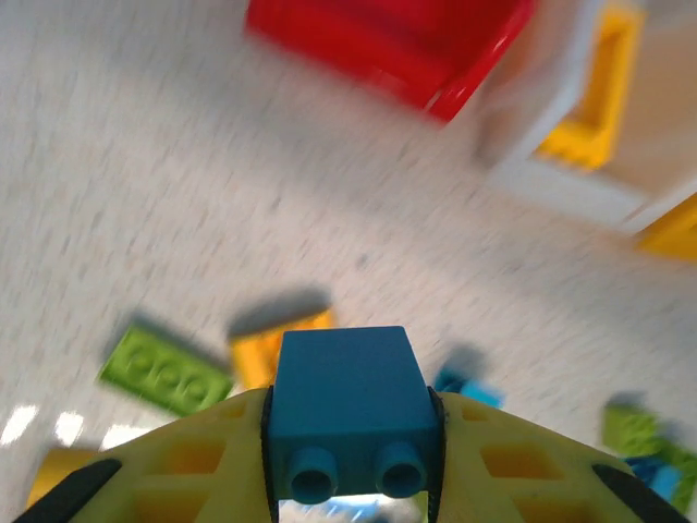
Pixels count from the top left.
1. For this image, determine the depth of the spot at pixel (590,418).
1) 201 mm 2) 126 mm 3) 79 mm 4) 319 mm
4
2. what is distance of the spot at pixel (518,309) to the camera
1) 72 mm 2) 295 mm 3) 145 mm
2
3. i need the depth for the spot at pixel (684,224)
1) 261 mm 2) 128 mm
1
4. How far does the spot at pixel (477,80) lie from the point of view of this shot?
1) 108 mm 2) 215 mm
2
5. camera to the spot at pixel (359,32) distance pls
1) 206 mm 2) 338 mm
1
6. Find the distance between the spot at pixel (229,102) and the camera.
1) 372 mm 2) 234 mm
2
7. How far does the spot at pixel (88,264) lie from the point of view of this shot?
1) 37 mm 2) 122 mm 3) 220 mm 4) 67 mm
3
8. Measure how far the spot at pixel (359,32) and the spot at pixel (684,224) are from each other.
1) 1073 mm 2) 641 mm 3) 229 mm 4) 383 mm
3
